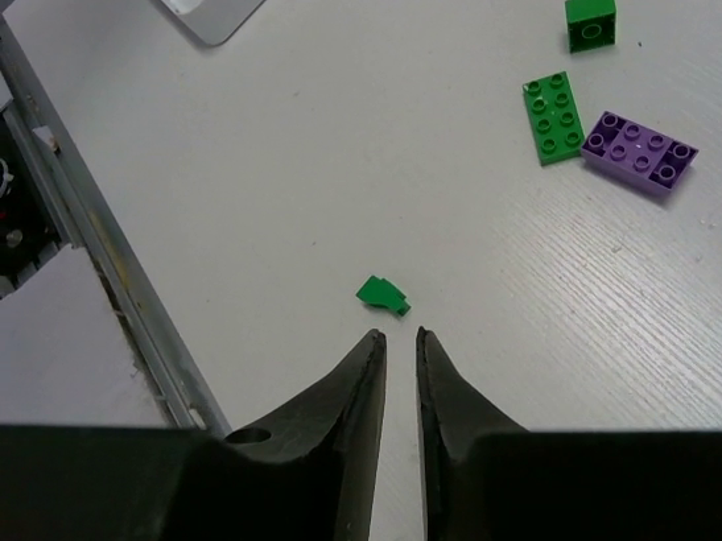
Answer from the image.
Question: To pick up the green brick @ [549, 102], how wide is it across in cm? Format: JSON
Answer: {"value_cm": 3.1}

